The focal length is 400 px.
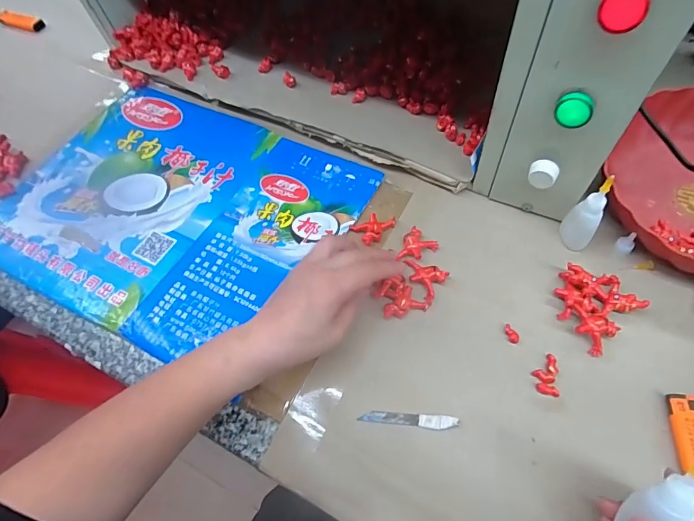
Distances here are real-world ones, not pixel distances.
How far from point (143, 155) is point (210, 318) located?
0.842ft

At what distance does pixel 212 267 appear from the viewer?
1.405ft

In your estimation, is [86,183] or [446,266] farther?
[86,183]

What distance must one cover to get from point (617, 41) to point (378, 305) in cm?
27.5

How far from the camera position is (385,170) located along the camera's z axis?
47.3cm

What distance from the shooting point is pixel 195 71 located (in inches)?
22.32

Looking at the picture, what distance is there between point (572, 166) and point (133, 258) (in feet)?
1.49

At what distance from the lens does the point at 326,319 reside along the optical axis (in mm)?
308

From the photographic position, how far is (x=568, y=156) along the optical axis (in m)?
0.35

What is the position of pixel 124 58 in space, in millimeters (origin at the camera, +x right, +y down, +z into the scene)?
(-319, -292, 602)

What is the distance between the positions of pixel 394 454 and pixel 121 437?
197mm

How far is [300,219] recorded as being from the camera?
448mm

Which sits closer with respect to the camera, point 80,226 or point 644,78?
point 644,78

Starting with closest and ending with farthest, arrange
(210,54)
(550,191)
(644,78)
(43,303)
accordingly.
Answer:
(644,78) → (550,191) → (43,303) → (210,54)

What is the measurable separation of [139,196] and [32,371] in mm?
778

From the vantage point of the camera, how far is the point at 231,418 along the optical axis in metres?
0.36

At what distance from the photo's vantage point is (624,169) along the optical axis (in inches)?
17.09

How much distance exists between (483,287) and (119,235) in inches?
15.75

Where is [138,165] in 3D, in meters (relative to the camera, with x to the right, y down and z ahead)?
(-0.258, -0.118, 0.516)

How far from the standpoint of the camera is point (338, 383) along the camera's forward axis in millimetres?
354

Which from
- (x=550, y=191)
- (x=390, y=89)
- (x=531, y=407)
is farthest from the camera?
(x=390, y=89)

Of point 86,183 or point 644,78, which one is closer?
point 644,78

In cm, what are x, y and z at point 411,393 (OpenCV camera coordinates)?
(5.7, 11.7, 34.6)
